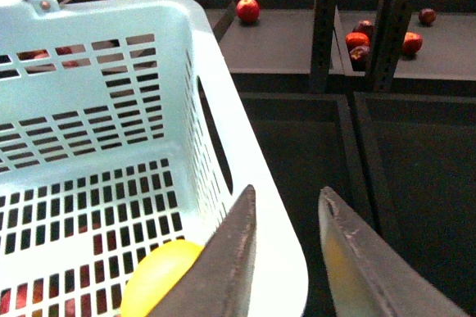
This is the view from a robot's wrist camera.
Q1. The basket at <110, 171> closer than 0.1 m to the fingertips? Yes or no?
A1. no

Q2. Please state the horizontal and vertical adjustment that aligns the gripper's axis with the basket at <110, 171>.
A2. left: 7.4 in, down: 6.8 in

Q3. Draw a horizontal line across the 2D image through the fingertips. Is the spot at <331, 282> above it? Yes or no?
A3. no

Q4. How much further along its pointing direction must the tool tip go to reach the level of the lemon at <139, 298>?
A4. about 3.1 in

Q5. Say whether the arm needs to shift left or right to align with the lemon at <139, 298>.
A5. left

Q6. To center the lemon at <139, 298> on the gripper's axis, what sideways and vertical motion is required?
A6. left: 4.2 in, down: 7.2 in

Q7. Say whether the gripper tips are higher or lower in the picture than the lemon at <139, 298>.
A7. higher

